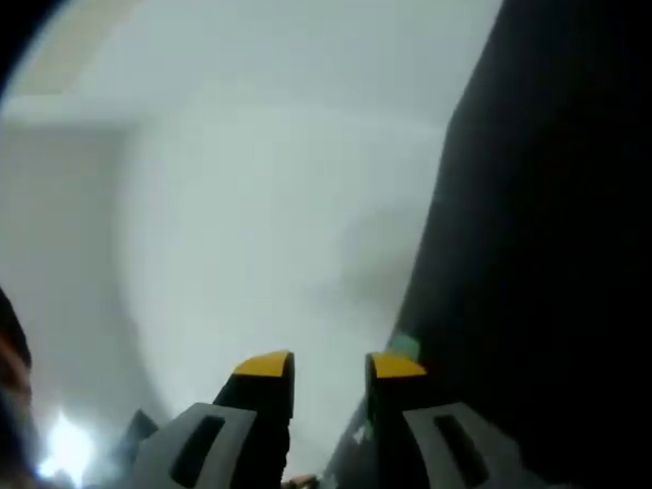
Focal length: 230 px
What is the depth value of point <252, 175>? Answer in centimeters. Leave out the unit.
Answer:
64.9
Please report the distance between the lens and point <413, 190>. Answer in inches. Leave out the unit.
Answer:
20.7
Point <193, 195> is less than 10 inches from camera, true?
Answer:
no
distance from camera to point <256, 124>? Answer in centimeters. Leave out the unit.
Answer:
61.8
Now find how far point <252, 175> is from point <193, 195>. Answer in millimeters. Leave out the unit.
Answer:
283
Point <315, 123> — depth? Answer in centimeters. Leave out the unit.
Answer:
56.8
